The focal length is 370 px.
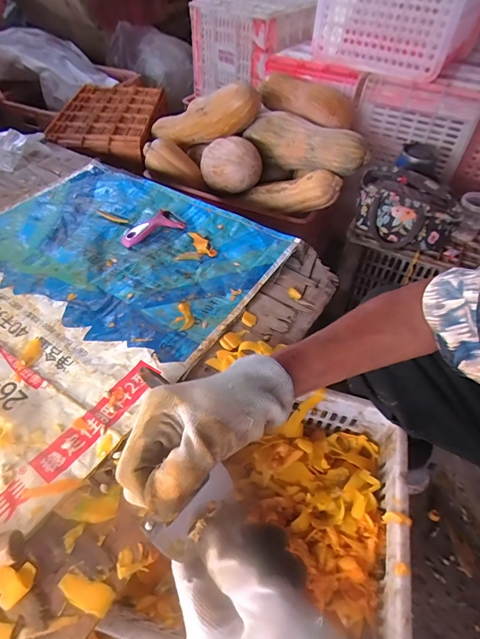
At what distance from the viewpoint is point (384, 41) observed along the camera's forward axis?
92.5 centimetres

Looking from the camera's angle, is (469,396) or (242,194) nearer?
(469,396)

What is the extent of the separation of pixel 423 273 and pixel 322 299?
0.373 m

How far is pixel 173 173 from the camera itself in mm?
994

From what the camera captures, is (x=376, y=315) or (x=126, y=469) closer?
(x=126, y=469)

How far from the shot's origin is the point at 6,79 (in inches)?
57.75

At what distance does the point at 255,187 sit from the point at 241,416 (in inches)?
32.40

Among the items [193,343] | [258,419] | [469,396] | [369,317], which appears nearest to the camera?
[258,419]

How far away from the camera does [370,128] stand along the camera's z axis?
3.331ft

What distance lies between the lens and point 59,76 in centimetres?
130.3

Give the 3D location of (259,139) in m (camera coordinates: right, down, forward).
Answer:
(0.049, -0.456, 0.940)

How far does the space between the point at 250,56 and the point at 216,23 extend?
0.141 metres

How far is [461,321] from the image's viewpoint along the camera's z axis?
33.7 cm

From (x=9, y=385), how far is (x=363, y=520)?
0.524m

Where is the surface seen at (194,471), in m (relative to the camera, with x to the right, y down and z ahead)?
(-0.026, 0.087, 0.212)

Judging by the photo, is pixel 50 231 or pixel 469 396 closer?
pixel 469 396

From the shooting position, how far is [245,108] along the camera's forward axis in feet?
2.951

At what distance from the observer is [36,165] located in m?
0.913

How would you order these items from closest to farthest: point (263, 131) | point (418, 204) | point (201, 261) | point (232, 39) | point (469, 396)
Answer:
point (469, 396) < point (201, 261) < point (418, 204) < point (263, 131) < point (232, 39)

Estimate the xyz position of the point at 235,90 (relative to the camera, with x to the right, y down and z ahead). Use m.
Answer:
(-0.011, -0.548, 0.888)

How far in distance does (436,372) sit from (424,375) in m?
0.013

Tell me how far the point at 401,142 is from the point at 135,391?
977mm

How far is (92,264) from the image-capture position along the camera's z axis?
66.5 centimetres
